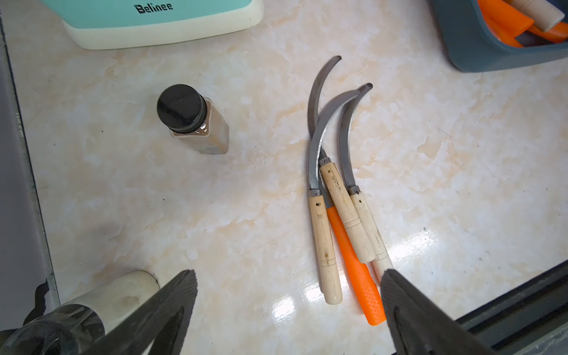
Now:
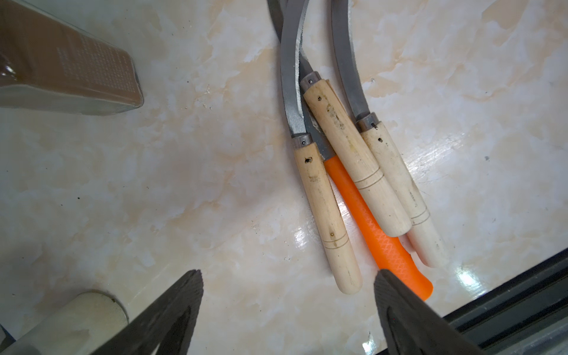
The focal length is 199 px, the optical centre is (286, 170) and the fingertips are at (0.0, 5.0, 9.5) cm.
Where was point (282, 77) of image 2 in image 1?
[309, 156]
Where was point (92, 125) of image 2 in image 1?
[191, 157]
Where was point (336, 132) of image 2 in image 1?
[336, 191]
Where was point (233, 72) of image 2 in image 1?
[282, 147]
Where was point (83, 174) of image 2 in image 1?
[173, 184]
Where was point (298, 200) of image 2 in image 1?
[306, 231]
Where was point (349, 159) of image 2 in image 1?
[342, 208]
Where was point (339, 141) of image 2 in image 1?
[337, 197]
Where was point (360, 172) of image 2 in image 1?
[347, 217]
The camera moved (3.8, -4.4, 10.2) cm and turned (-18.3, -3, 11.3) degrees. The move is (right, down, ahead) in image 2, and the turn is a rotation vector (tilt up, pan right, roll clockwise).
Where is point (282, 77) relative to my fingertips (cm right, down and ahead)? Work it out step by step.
Same point in image 1: (309, 156)
Lens distortion: small
Corrected for the turn = (309, 156) rotated by (18.3, 3, -11.3) degrees = (312, 82)
Shift in x = 312 - 282 = 30 px
Pixels from centre = 312 - 286 = 26 px
Depth = (focal length * move right - pixels from centre * move ahead) / shift = (199 * 3.8 - 26 * 10.2) / 30 = (756.2 - 265.2) / 30 = 491 / 30 = 16.4 cm
Right of the camera ≈ -0.3 cm
Down from the camera ≈ -7.1 cm
From the fingertips = (right, down, depth) - fingertips = (-0.3, -7.1, 16.4) - (0.0, 5.0, 9.5) = (-0.3, -12.1, 6.9) cm
Would the fingertips close on that exact spot? no
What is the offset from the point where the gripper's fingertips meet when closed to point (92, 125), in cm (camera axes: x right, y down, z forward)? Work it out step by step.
Same point in image 1: (191, 157)
Lens distortion: small
Corrected for the turn = (191, 157) rotated by (18.3, 3, -11.3) degrees = (191, 110)
Shift in x = 191 - 92 = 99 px
Pixels from centre = 191 - 286 = -95 px
Depth = (focal length * move right - pixels from centre * move ahead) / shift = (199 * 3.8 - (-95) * 10.2) / 99 = (756.2 - (-969)) / 99 = 1725.2 / 99 = 17.4 cm
Right of the camera ≈ -17.0 cm
Down from the camera ≈ -3.6 cm
From the fingertips = (right, down, depth) - fingertips = (-17.0, -3.6, 17.4) - (0.0, 5.0, 9.5) = (-17.0, -8.6, 7.9) cm
Would the fingertips close on that exact spot? no
